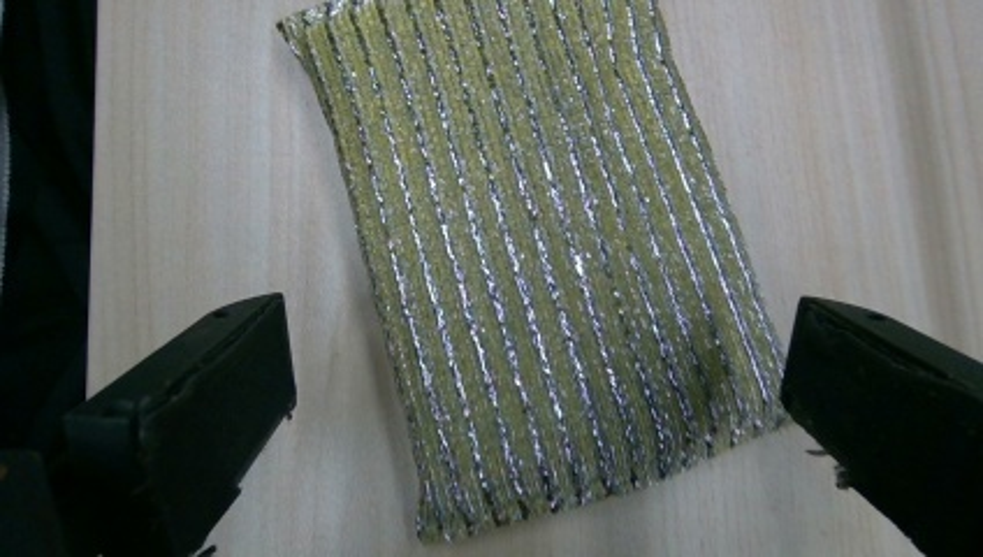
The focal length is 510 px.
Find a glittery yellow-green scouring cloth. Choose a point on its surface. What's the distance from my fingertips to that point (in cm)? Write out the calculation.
Where the fingertips would meet: pixel (530, 307), depth ≈ 11.2 cm
Glittery yellow-green scouring cloth: pixel (585, 353), depth ≈ 12.5 cm
Forward = object depth - fingertip depth = 12.5 - 11.2 = 1.3 cm
Right of the fingertips ≈ 1.5 cm
Down from the fingertips ≈ 1.2 cm
Total distance = √(forward² + right² + down²) = √(1.3² + 1.5² + 1.2²) = 2.3 cm
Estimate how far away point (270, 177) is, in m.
0.128
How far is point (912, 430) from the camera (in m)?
0.065
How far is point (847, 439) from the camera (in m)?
0.076
